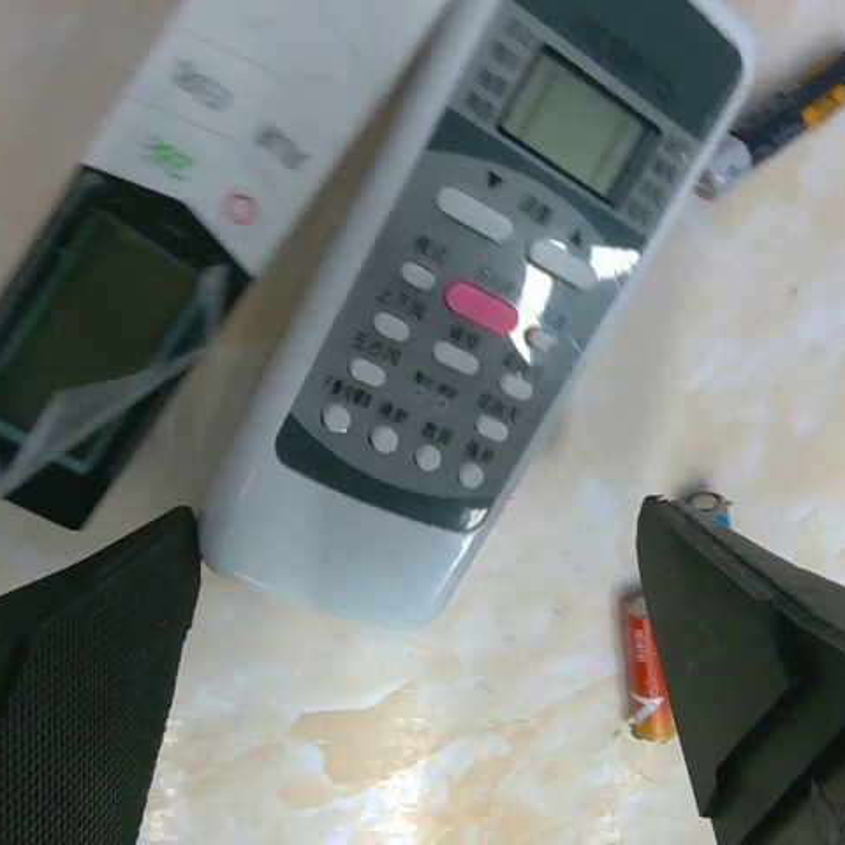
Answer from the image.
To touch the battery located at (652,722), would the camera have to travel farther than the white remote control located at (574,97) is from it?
Yes.

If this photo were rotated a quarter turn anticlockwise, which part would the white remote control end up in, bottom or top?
Top.

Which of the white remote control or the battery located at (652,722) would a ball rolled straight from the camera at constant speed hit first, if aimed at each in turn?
The white remote control.

